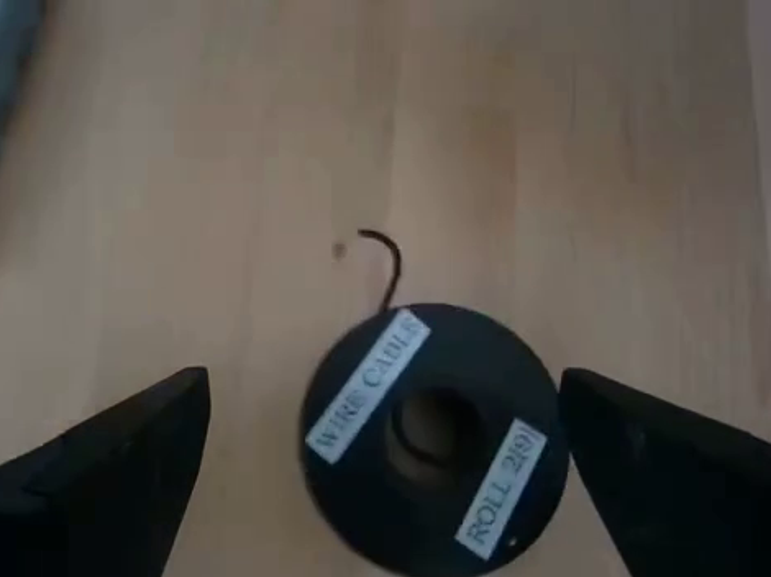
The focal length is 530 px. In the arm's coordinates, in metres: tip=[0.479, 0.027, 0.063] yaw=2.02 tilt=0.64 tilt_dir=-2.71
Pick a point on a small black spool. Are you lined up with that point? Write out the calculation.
Small black spool: pixel (438, 441)
Where the gripper would land if it went straight down: (375, 403)
Gap right in the image ≈ 0.017 m
Gap up in the image ≈ -0.009 m
Image right, in the arm's axes = (cos(yaw), sin(yaw)) = (cos(2.02), sin(2.02)) = (-0.434, 0.901)
Image up, in the arm's axes = (-sin(yaw), cos(yaw)) = (-0.901, -0.434)
Move = gap right × image right + gap up × image up = 0.017 × (-0.434, 0.901) + (-0.009) × (-0.901, -0.434) = (0.001, 0.019) m
Goal = tip + move = (0.479, 0.027) + (0.001, 0.019) = (0.480, 0.046) m
Length of the move = √(0.001² + 0.019²) = 0.019 m
Lined up (within 0.02 m)? 0.019 < 0.02, so yes
